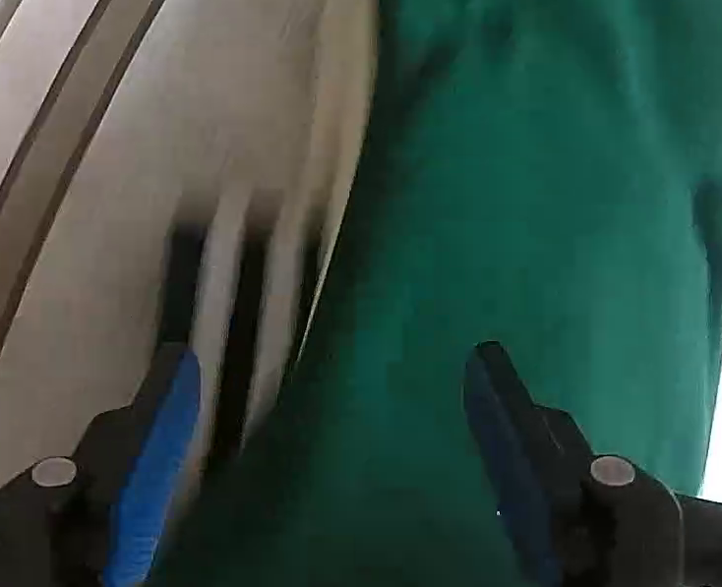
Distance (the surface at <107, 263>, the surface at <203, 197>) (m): 0.047
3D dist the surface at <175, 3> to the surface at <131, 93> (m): 0.048
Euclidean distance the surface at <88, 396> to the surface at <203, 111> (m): 0.127
